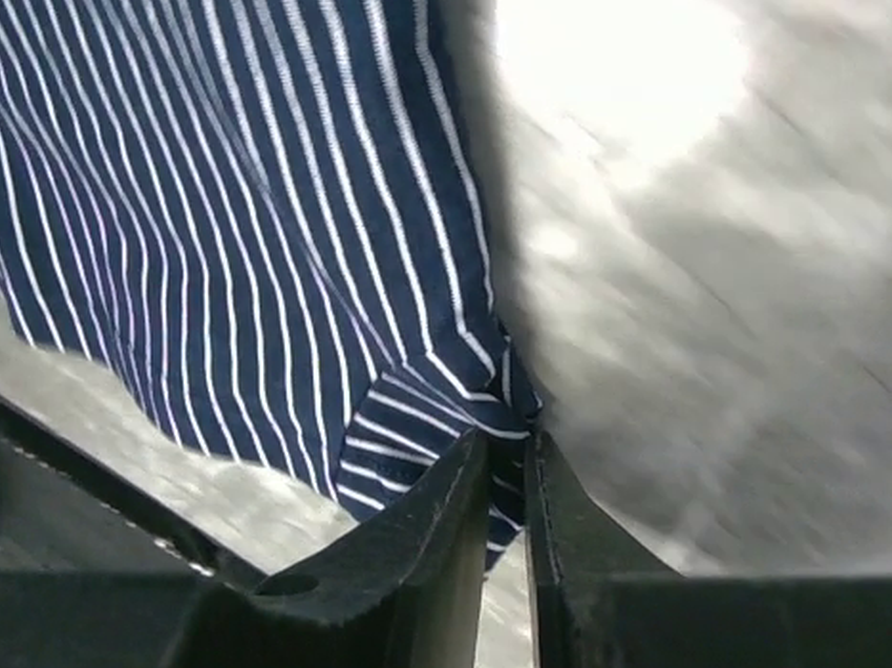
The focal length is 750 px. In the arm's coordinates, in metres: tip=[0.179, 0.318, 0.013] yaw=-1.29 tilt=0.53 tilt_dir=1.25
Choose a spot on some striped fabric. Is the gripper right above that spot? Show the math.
Striped fabric: at (186, 136)
Spot straight below the gripper: (507, 449)
Offset right in the picture ≈ -0.069 m
Offset up in the picture ≈ 0.054 m
Picture right, in the arm's axes = (cos(yaw), sin(yaw)) = (cos(-1.29), sin(-1.29)) = (0.277, -0.961)
Picture up, in the arm's axes = (-sin(yaw), cos(yaw)) = (0.961, 0.277)
Move = offset right × picture right + offset up × picture up = -0.069 × (0.277, -0.961) + 0.054 × (0.961, 0.277) = (0.033, 0.081) m
New position = tip + move = (0.179, 0.318) + (0.033, 0.081) = (0.212, 0.399) m
Distance to move = √(0.033² + 0.081²) = 0.087 m
Lined up (within 0.02 m)? 0.087 ≥ 0.02, so no
